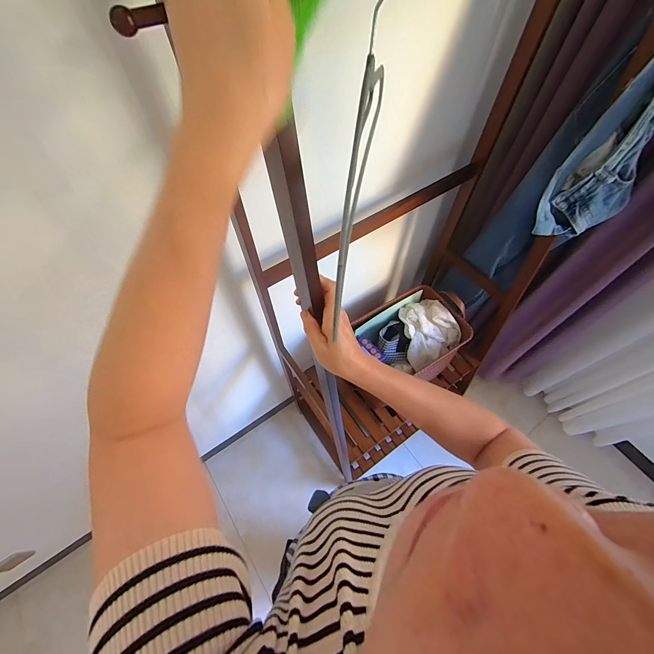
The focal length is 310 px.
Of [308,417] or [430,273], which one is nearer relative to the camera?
[430,273]

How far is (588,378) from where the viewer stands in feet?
4.529

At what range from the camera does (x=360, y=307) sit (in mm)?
1265

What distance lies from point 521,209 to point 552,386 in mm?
1022

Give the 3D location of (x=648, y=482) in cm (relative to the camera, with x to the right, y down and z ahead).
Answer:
(135.8, 65.5, 132.7)

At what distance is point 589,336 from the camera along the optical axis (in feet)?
4.241

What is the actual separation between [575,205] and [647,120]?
15.8 centimetres

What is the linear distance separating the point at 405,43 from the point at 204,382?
0.943m

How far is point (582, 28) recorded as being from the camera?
2.255 feet

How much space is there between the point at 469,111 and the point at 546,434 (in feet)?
4.431

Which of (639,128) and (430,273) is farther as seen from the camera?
(430,273)

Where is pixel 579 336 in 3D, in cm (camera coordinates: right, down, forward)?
(106.1, 4.1, 132.1)

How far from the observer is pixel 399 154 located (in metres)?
0.807

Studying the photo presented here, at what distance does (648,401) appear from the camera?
1.264 m

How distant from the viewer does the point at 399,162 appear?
32.38 inches

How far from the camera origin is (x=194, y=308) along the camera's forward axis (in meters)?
0.215

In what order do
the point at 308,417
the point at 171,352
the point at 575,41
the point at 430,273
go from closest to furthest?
the point at 171,352 < the point at 575,41 < the point at 430,273 < the point at 308,417

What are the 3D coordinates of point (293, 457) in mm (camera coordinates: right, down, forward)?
(-152, 599, 1440)

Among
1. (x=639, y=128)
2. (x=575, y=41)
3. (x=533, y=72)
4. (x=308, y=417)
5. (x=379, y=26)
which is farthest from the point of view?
(x=308, y=417)

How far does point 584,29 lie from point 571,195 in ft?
1.269

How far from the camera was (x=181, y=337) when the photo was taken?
0.218 metres

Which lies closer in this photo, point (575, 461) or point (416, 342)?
point (416, 342)

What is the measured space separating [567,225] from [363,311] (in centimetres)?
72.7
